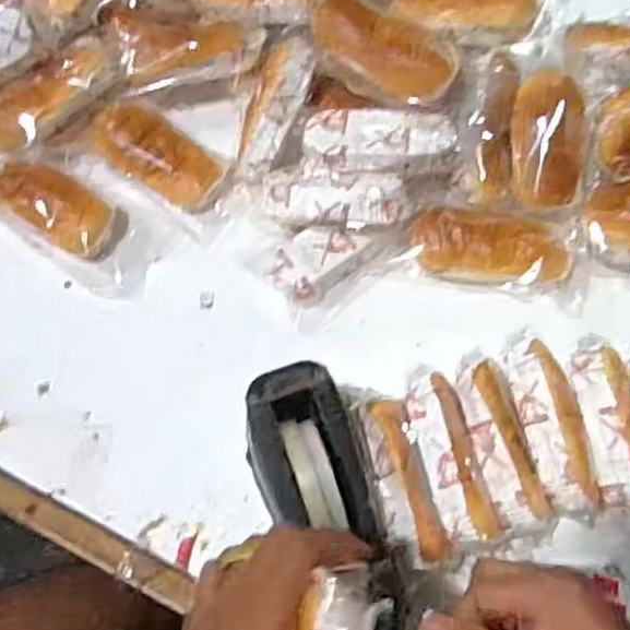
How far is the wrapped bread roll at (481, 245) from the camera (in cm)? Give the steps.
Opposite edges: (412, 240), (570, 255)
Real size: about 14.8 cm
Size in the image = sqrt((570 - 412)^2 + (255 - 240)^2) = 159 px
Focal length: about 750 px
Distance from the camera = focal length * real size / size in the image = 750 * 14.8 / 159 = 69.8 cm
